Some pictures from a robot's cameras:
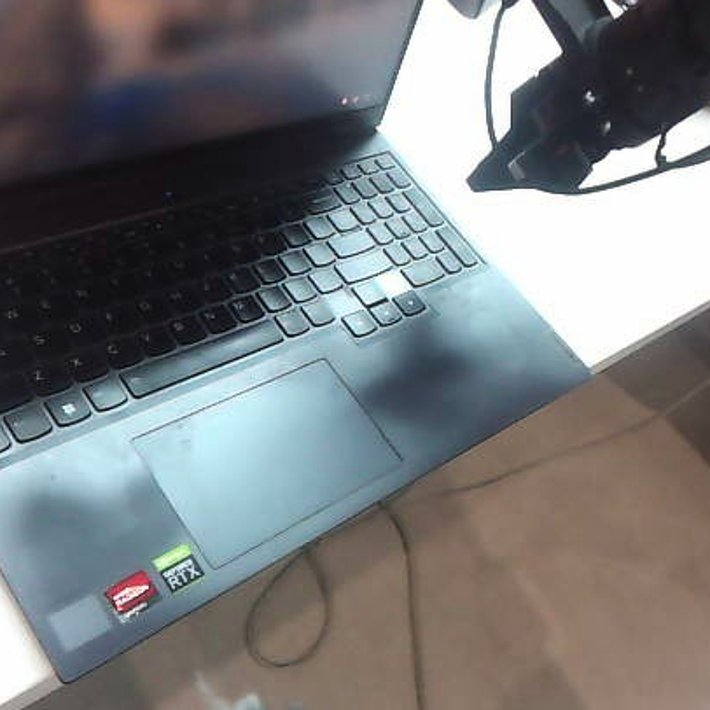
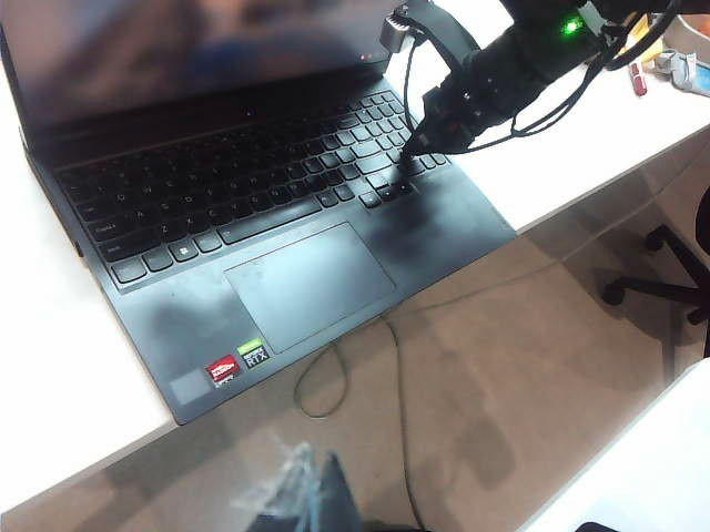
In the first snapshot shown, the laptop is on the left.
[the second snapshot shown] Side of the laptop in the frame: left.
